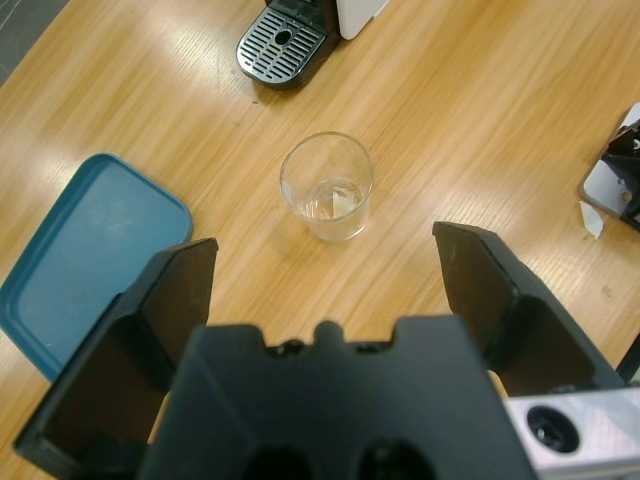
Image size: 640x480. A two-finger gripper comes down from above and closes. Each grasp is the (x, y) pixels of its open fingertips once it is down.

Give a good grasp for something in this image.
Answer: [[279, 204], [381, 169]]

